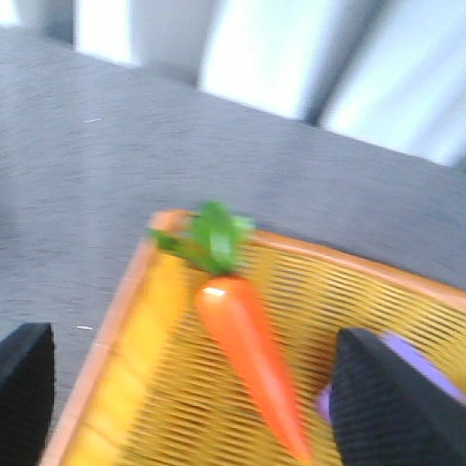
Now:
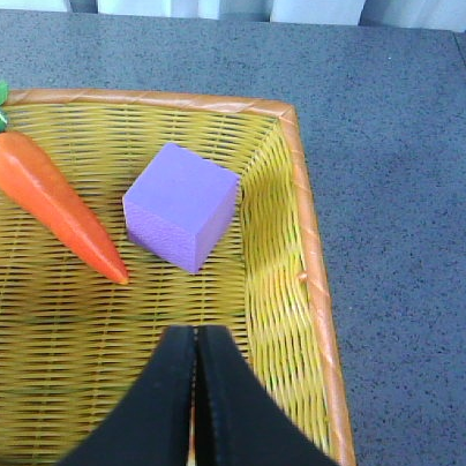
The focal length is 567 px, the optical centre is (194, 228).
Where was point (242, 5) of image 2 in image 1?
[463, 154]
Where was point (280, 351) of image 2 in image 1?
out of view
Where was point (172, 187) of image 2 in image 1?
hidden
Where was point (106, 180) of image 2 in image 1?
[301, 331]
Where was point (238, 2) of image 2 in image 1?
[459, 151]
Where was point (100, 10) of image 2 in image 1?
[316, 123]
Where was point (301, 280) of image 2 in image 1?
out of view
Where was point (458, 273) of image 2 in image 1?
out of view
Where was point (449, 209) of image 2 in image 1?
out of view
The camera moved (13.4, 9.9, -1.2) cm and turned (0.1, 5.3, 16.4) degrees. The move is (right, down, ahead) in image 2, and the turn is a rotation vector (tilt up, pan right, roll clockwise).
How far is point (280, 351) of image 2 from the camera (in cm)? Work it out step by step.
In image 1: out of view, so can't triangulate
Depth ≈ 37.3 cm
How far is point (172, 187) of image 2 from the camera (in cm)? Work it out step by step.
In image 1: hidden, so can't triangulate
Depth ≈ 39.4 cm
